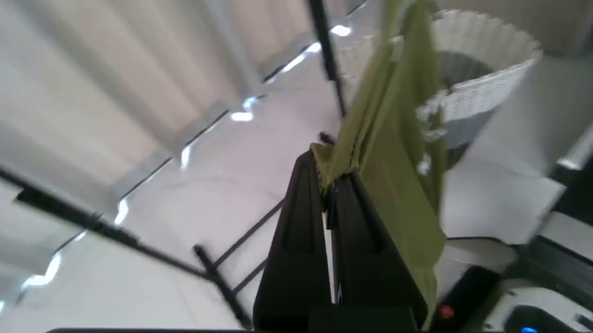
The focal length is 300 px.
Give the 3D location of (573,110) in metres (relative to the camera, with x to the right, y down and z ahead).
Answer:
(1.026, -0.212, 1.107)

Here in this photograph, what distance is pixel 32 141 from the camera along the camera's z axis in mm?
1152

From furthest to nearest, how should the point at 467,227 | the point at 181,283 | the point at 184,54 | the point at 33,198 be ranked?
the point at 184,54 > the point at 181,283 > the point at 467,227 > the point at 33,198

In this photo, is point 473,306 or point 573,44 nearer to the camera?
point 473,306

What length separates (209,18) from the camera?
50.31 inches

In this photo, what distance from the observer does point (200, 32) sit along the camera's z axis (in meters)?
1.280

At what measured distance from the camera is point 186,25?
1.227m

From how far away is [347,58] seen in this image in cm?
99.5

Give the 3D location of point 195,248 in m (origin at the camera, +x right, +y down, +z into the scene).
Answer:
(-0.410, 0.329, 1.210)

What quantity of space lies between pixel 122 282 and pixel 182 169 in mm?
574

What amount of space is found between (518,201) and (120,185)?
170.5 cm

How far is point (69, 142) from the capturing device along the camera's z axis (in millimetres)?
1238

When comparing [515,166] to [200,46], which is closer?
[515,166]

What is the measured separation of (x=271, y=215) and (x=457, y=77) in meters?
0.856

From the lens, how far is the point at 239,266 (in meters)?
1.150

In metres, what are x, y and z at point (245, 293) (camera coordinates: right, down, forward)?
(-0.186, 0.458, 1.082)

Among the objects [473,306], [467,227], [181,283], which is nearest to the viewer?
[473,306]

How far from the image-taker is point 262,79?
167.2cm

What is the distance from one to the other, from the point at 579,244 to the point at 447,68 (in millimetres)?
788

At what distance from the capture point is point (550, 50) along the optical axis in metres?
1.253

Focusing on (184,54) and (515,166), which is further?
(184,54)

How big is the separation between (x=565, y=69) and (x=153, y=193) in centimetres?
190.6

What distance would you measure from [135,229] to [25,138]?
563 millimetres
